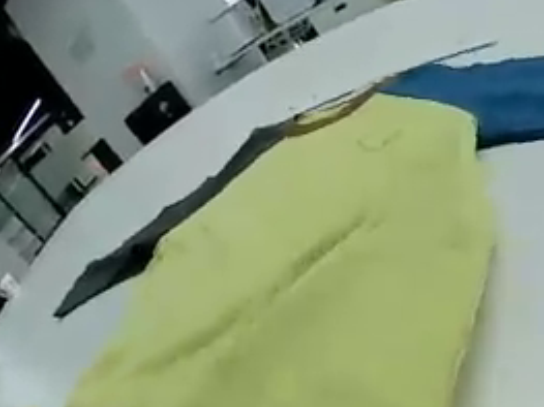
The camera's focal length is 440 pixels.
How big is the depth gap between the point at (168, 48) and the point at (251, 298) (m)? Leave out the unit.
2.39

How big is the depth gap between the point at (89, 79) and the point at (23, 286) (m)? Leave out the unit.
1.66

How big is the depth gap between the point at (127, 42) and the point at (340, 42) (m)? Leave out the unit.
1.79

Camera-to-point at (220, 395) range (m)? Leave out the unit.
0.21

